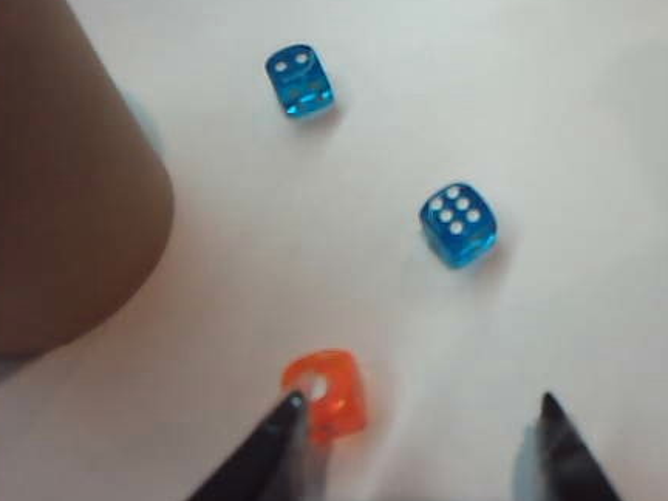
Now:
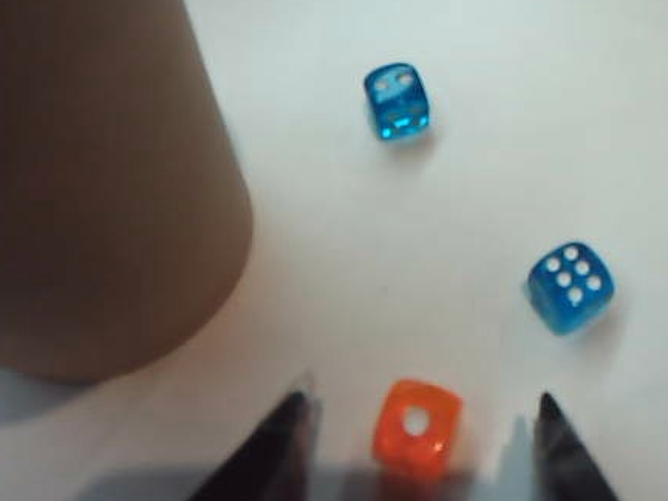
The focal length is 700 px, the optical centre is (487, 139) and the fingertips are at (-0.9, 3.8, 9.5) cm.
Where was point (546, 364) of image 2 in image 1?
[443, 296]
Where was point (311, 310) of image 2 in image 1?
[228, 275]
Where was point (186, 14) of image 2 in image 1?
[71, 14]
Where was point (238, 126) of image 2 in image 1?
[158, 119]
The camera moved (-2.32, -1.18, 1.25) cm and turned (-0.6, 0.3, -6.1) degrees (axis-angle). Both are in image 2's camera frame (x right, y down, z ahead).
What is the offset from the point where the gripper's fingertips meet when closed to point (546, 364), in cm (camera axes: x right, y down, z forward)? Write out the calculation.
Match in image 1: (443, 296)
Lens distortion: small
Without the rotation = (443, 296) rotated by (0.6, -0.3, 6.1) degrees = (423, 283)
Parallax in x = 423 - 546 = -123 px
Pixels from centre = 423 - 487 = -64 px
Depth = (focal length · move right - pixels from centre · move ahead) / parallax = (700 · (-2.32) - (-64) · 1.25) / (-123) = (-1624 - (-80)) / (-123) = -1544 / (-123) = 12.6 cm
Right of the camera = (x - centre x) · depth / focal length = (546 - 487) · 12.6 / 700 = 1.1 cm
Down from the camera = (y - centre y) · depth / focal length = (364 - 139) · 12.6 / 700 = 4.0 cm
From the fingertips = (right, down, depth) - fingertips = (1.1, 4.0, 12.6) - (-0.9, 3.8, 9.5) = (2.0, 0.2, 3.1) cm
Between the fingers? no
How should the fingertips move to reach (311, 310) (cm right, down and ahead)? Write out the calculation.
Match in image 1: (228, 275)
Lens distortion: small
Without the rotation = (228, 275) rotated by (0.6, -0.3, 6.1) degrees = (212, 239)
Parallax in x = 212 - 311 = -99 px
Pixels from centre = 212 - 487 = -275 px
Depth = (focal length · move right - pixels from centre · move ahead) / parallax = (700 · (-2.32) - (-275) · 1.25) / (-99) = (-1624 - (-343.75)) / (-99) = -1280.25 / (-99) = 12.9 cm
Right of the camera = (x - centre x) · depth / focal length = (311 - 487) · 12.9 / 700 = -3.2 cm
Down from the camera = (y - centre y) · depth / focal length = (310 - 139) · 12.9 / 700 = 3.2 cm
From the fingertips = (right, down, depth) - fingertips = (-3.2, 3.2, 12.9) - (-0.9, 3.8, 9.5) = (-2.3, -0.6, 3.4) cm
Between the fingers? no
